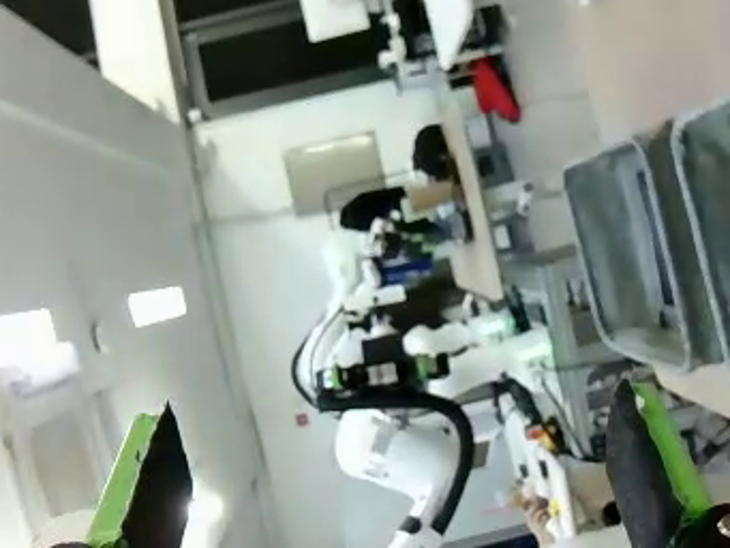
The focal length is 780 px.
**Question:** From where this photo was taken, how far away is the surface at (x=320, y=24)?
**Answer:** The surface at (x=320, y=24) sits about 5492 millimeters away.

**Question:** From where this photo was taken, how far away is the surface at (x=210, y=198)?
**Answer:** The surface at (x=210, y=198) sits about 5932 millimeters away.

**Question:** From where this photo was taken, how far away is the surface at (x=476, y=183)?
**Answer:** The surface at (x=476, y=183) sits about 2228 millimeters away.

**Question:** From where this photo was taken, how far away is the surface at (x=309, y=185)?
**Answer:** The surface at (x=309, y=185) sits about 5965 millimeters away.

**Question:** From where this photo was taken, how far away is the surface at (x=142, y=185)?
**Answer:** The surface at (x=142, y=185) sits about 4750 millimeters away.

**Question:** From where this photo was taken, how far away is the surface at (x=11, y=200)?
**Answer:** The surface at (x=11, y=200) sits about 2974 millimeters away.

